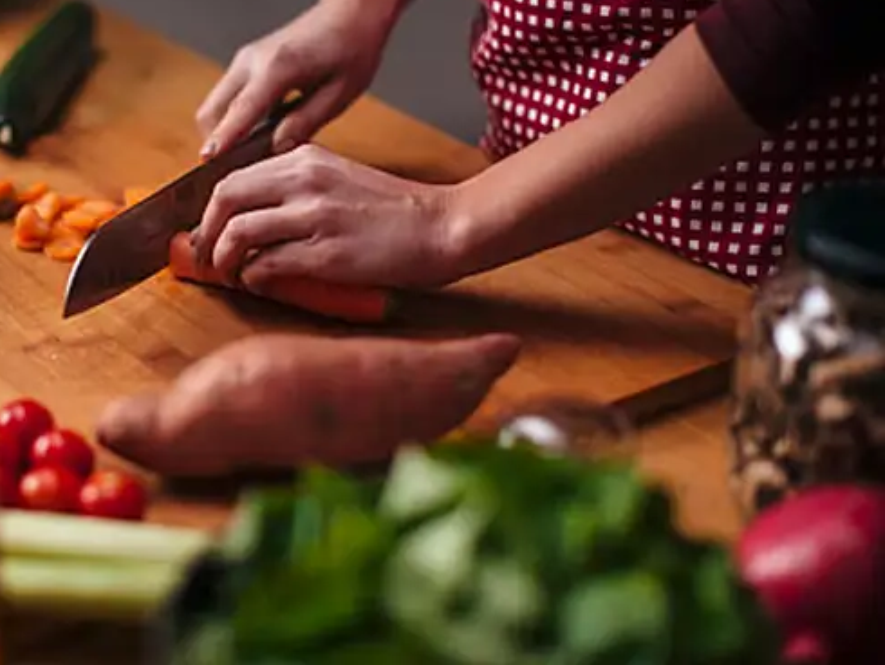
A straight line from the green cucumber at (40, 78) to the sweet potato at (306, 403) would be 0.5 m long.
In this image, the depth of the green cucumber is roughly 1.7 m.
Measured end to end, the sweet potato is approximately 0.2 m.
